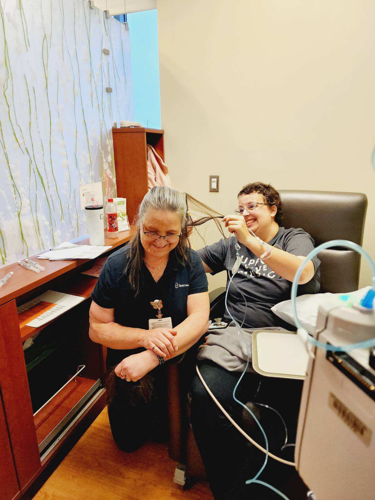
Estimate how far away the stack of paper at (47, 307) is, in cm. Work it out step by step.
Edge pixels: (20, 327), (77, 296)
Real size ≈ 28.9 cm
Size in pixels = √((77 − 20)² + (327 − 296)²) = 65 px
Focal length ≈ 310 px
Distance = focal length × real size / size in pixels = 310 × 28.9 / 65 = 137.8 cm
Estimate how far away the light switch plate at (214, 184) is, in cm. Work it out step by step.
Edge pixels: (214, 175), (214, 192)
Real size ≈ 12.4 cm
Size in pixels = 192 − 175 = 17 px
Distance = focal length × real size / size in pixels = 310 × 12.4 / 17 = 226.1 cm
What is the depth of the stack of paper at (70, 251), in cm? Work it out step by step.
Edge pixels: (43, 252), (108, 250)
Real size ≈ 31.9 cm
Size in pixels = √((108 − 43)² + (252 − 250)²) = 65 px
Distance = focal length × real size / size in pixels = 310 × 31.9 / 65 = 152.1 cm
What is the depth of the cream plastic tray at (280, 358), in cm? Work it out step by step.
Edge pixels: (251, 355), (308, 355)
Real size ≈ 20.2 cm
Size in pixels = 308 − 251 = 57 px
Distance = focal length × real size / size in pixels = 310 × 20.2 / 57 = 109.9 cm
